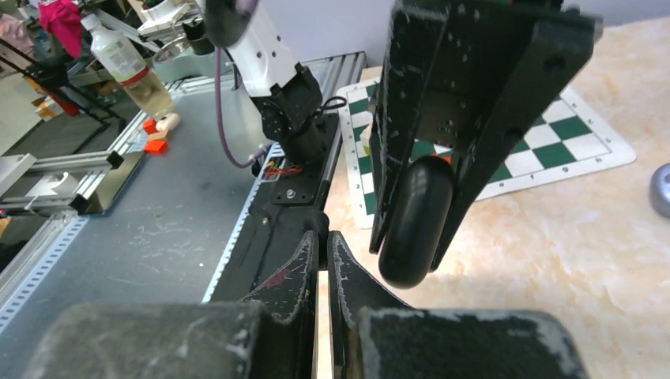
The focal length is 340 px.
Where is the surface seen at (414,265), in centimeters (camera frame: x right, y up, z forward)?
(3.7, -3.5, 16.0)

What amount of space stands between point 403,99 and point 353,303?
104 millimetres

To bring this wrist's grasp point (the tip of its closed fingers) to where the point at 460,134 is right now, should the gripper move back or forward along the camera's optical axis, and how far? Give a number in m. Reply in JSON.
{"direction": "forward", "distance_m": 0.042}

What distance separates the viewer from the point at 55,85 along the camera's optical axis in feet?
8.97

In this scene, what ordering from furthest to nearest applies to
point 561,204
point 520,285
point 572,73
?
point 561,204 → point 520,285 → point 572,73

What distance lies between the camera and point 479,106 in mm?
168

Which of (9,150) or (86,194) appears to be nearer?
(86,194)

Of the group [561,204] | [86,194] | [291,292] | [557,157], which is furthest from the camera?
[86,194]

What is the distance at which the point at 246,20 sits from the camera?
376 mm

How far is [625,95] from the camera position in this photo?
44.4 cm

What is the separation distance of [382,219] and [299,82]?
0.32 meters

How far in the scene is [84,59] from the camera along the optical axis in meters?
2.83

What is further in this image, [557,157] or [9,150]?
[9,150]

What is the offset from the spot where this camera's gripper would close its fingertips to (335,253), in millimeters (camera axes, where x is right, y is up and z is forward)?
(4, 0, -36)

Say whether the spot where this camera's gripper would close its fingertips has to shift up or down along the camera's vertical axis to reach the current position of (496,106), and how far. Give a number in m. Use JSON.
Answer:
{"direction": "up", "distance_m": 0.056}

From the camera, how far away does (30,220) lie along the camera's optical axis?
71.1 cm

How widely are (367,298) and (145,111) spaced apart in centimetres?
88.6

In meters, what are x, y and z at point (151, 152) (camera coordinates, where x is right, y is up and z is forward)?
(-0.389, 0.083, 0.719)

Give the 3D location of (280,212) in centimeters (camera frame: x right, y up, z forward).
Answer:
(-8.0, -2.9, 49.8)

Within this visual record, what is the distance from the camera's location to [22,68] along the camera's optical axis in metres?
2.59

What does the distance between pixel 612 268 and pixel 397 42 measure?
1.080 feet

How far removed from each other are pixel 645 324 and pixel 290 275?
1.135 ft

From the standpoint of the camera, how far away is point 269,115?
457mm

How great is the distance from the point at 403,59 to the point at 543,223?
317 millimetres

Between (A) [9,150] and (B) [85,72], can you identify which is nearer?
(B) [85,72]

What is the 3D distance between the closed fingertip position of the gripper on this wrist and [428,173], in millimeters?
55

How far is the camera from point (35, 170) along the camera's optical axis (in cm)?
80.5
